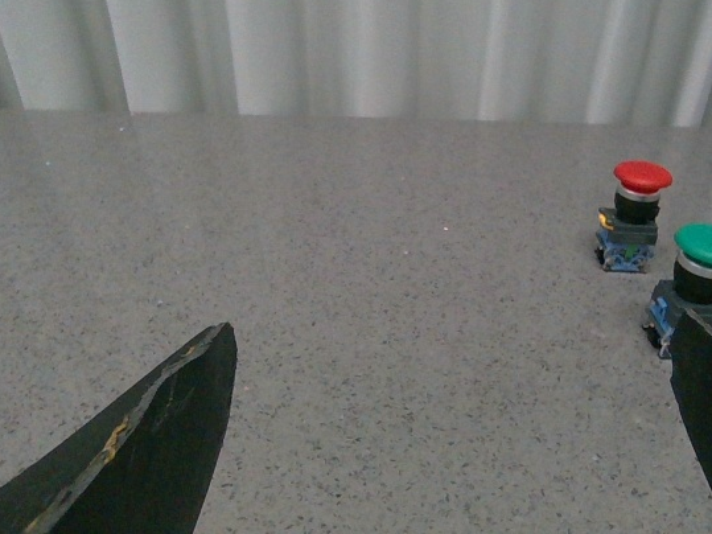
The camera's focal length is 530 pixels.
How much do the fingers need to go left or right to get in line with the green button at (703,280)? Right by 15.5 cm.
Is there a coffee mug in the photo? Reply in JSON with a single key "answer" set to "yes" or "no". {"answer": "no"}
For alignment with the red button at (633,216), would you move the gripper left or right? Right.
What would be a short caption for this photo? Two push buttons on a speckled surface
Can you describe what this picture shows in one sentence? Dark gripper fingers reach over a speckled grey surface with a red push button and a green push button on the right, in front of a pale, curtain-like backdrop.
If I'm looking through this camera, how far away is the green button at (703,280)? Around 27.9 cm.
